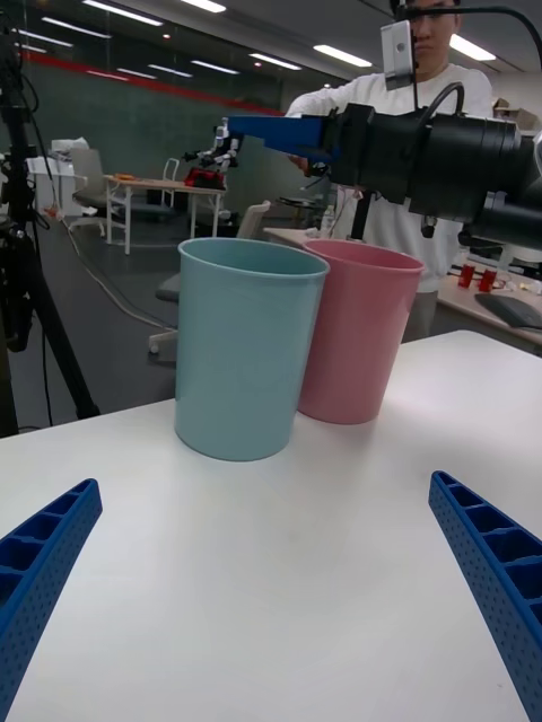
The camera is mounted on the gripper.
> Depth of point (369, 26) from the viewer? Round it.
That's 15ft.
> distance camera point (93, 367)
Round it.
The camera is 7ft from point (93, 367).
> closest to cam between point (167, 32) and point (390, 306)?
point (390, 306)
